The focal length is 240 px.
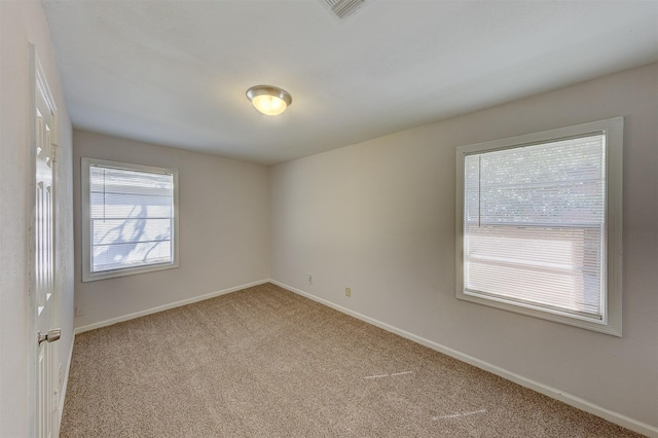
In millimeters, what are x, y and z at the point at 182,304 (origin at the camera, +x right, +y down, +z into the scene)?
(-2234, 1309, 3670)

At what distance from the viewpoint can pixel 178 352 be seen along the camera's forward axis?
2.48 meters

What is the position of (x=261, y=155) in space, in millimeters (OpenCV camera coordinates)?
(-1113, -1045, 3977)

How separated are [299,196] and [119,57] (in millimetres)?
2865

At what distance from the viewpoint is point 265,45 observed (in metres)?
1.41

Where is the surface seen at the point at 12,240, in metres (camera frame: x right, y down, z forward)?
(-0.99, 0.07, 0.75)

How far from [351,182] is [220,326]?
8.32ft

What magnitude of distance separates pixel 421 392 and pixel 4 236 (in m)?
2.52

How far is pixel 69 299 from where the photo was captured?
225 centimetres

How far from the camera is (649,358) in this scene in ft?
5.17

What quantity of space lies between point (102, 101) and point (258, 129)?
135 cm

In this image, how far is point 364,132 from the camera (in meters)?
2.86

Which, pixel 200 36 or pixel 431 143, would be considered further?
pixel 431 143

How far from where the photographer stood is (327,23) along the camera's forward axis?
126 centimetres

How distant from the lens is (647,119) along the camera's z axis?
157 cm

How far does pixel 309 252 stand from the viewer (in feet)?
13.2

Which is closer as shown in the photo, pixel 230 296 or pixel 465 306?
pixel 465 306

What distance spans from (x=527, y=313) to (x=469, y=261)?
0.58 meters

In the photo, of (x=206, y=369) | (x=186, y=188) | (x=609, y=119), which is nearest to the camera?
(x=609, y=119)

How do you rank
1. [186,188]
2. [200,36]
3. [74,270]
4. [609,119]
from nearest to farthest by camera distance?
[200,36] → [609,119] → [74,270] → [186,188]

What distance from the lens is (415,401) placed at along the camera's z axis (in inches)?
74.0

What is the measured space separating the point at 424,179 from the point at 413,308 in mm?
1462
